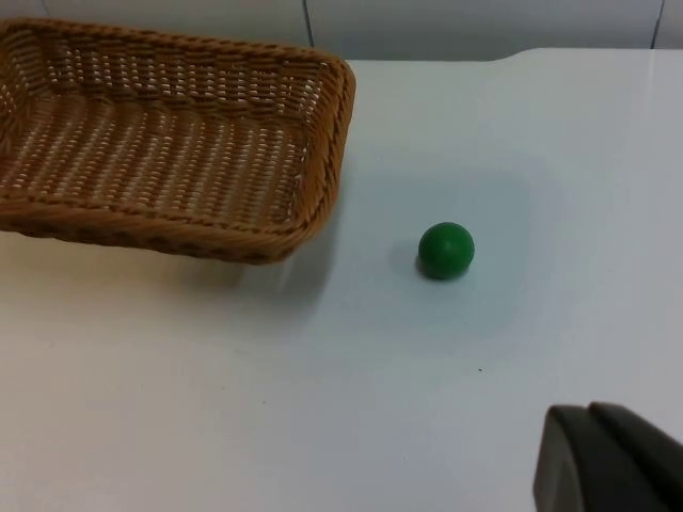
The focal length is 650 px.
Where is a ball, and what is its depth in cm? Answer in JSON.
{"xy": [446, 250], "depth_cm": 49.6}
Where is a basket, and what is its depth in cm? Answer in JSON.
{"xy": [161, 230], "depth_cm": 43.6}
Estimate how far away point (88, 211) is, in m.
0.441
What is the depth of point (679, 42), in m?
0.727
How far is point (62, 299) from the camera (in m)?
0.558
